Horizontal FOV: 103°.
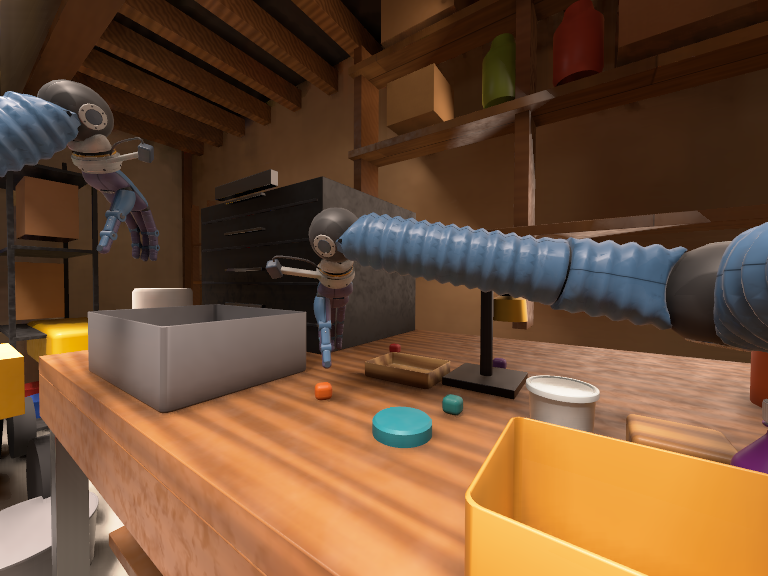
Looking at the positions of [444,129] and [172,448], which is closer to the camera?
[172,448]

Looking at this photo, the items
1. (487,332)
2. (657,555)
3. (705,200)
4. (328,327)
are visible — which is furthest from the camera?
(705,200)

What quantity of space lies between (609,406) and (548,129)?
1701 millimetres

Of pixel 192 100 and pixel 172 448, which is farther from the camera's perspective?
pixel 192 100

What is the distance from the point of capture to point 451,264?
407 millimetres

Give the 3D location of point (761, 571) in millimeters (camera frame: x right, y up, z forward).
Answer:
(231, -174, 188)

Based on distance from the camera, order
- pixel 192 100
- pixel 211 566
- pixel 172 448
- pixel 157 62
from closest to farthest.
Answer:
pixel 211 566, pixel 172 448, pixel 157 62, pixel 192 100

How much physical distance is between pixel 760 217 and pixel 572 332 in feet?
2.908

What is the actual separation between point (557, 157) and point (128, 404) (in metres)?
2.070

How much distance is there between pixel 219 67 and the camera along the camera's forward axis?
2.338m

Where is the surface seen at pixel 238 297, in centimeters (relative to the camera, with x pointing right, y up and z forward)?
(-57.2, -3.7, 120.4)

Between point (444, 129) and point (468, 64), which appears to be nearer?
point (444, 129)

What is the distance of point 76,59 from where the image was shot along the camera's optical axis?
2.135 m

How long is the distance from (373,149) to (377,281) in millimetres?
954

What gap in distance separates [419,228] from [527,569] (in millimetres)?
348

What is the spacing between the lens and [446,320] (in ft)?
6.883

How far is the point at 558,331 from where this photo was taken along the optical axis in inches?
67.76

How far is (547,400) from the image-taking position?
0.428 metres

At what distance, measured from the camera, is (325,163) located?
2724mm

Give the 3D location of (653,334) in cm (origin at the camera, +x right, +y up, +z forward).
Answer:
(131.4, -22.7, 149.3)

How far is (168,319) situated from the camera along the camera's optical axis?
908 millimetres

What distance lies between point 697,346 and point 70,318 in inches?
187.33

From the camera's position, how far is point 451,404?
0.515 metres
